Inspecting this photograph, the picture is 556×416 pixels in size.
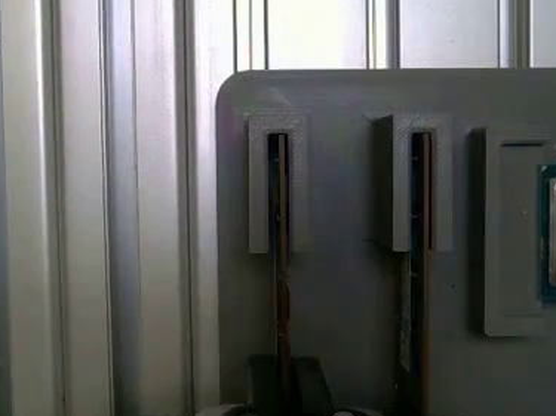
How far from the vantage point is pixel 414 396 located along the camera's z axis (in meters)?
0.17

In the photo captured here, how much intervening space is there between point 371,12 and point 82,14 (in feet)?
0.28

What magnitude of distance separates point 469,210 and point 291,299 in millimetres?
56

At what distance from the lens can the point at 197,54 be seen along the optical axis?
0.17m

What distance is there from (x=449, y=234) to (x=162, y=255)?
82mm

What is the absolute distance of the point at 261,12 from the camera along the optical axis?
0.563 ft

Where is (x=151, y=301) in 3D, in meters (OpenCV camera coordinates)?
(-0.038, 0.028, 0.176)

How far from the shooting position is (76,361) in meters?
0.18

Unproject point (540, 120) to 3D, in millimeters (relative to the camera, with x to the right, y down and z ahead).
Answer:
(74, -25, 168)

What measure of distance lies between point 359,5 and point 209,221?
78 millimetres

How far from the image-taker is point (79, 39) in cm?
16.9

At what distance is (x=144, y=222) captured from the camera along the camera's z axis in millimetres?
174

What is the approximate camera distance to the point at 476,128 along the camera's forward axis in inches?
6.57

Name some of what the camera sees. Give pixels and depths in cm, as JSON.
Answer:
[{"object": "ram", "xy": [280, 255], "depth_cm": 15.6}]

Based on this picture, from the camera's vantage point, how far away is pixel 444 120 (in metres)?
0.15
